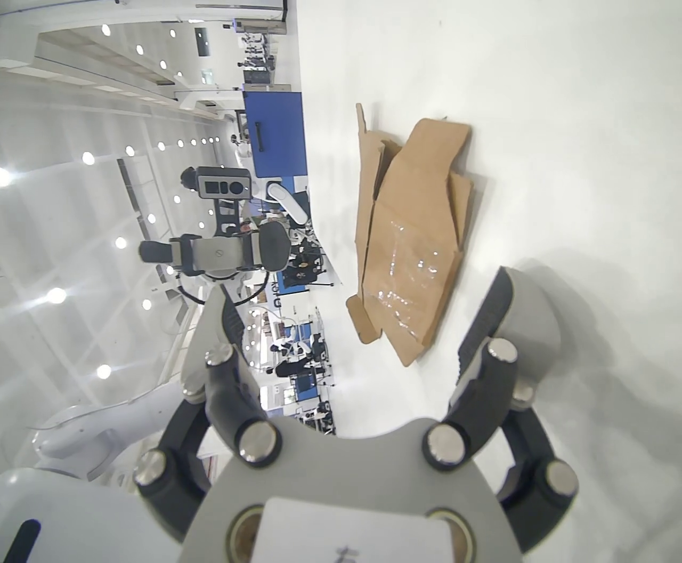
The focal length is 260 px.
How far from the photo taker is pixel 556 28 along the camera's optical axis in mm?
82

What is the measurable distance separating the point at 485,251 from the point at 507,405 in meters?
0.08

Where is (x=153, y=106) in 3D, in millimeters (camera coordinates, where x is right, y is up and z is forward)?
(-4174, 3407, 5319)

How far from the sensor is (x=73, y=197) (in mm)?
3812

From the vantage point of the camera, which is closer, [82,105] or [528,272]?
[528,272]

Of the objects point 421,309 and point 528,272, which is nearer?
point 528,272

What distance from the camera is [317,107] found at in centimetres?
44.5

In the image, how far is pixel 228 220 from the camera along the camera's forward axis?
0.34m

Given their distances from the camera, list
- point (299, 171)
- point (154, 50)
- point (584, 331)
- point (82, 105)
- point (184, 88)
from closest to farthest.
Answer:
point (584, 331) → point (299, 171) → point (82, 105) → point (154, 50) → point (184, 88)

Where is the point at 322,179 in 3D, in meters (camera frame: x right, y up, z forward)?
(-0.039, 0.156, 0.476)

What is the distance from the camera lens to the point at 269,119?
4.020 feet

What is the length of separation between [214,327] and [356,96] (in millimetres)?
273

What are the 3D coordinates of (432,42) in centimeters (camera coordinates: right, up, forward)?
(5.2, 12.9, 14.6)

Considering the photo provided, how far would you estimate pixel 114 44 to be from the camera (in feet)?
12.68

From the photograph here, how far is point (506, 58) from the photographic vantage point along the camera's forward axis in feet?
0.34

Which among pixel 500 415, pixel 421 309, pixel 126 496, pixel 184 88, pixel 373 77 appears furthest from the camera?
pixel 184 88

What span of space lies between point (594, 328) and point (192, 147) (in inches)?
308.92

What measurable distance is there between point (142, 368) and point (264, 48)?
6827 millimetres

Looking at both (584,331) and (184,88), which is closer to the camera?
(584,331)

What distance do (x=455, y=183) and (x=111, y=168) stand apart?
642.8 cm

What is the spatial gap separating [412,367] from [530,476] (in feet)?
0.52

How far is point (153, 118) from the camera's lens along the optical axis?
17.596 feet

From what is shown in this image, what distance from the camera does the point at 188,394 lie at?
0.08 metres
